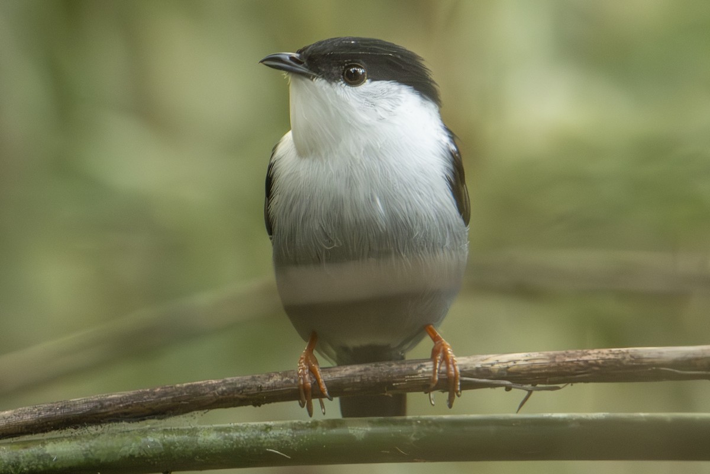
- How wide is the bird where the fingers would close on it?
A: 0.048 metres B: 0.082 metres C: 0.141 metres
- A
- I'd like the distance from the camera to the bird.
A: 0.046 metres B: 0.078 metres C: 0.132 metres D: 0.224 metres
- D
